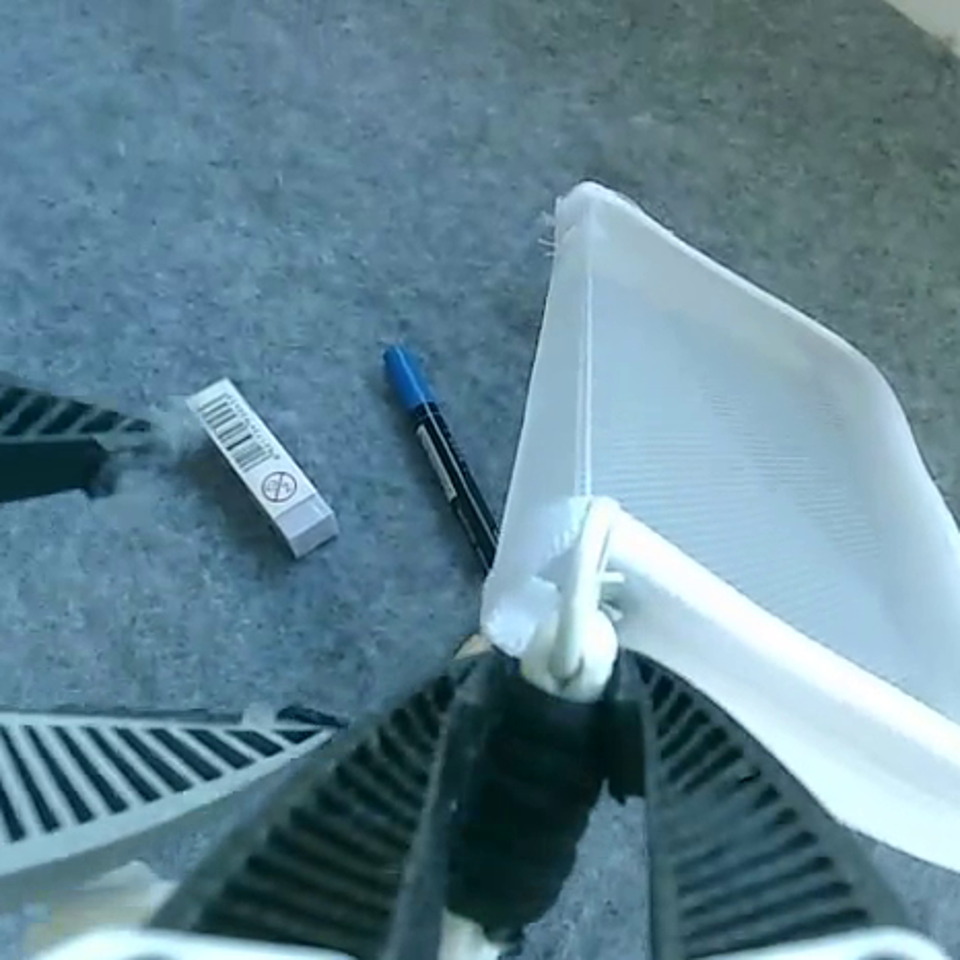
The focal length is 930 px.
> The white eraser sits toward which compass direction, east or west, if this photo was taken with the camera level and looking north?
west
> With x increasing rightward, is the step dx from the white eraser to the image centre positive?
yes
